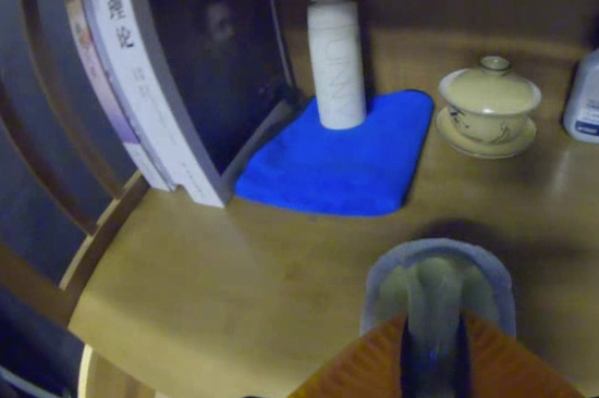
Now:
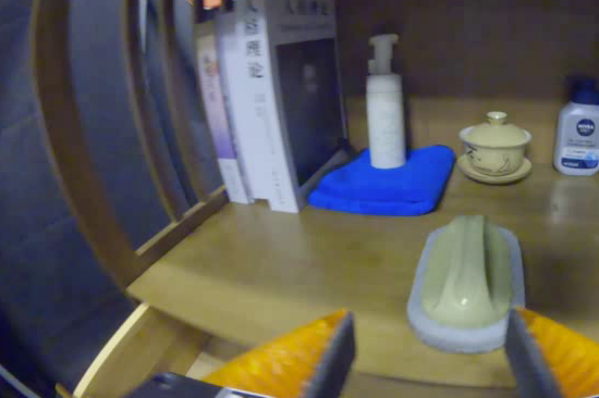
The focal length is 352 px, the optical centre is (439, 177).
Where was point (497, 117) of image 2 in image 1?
[494, 66]
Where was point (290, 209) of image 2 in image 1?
[214, 202]
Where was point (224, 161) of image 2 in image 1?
[130, 146]
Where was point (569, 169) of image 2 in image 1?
[583, 135]
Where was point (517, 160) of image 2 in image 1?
[519, 127]
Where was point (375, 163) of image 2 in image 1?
[324, 122]
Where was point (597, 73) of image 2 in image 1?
out of view
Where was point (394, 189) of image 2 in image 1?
[344, 181]
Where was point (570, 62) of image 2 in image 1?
out of view
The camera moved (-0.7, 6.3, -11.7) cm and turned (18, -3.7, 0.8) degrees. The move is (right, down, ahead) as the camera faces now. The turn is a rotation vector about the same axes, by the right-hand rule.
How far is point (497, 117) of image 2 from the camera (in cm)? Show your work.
In image 1: (494, 66)
Lens distortion: too large to triangulate
Estimated depth ≈ 39.4 cm
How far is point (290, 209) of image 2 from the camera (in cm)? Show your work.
In image 1: (214, 202)
Lens distortion: too large to triangulate
Estimated depth ≈ 35.0 cm
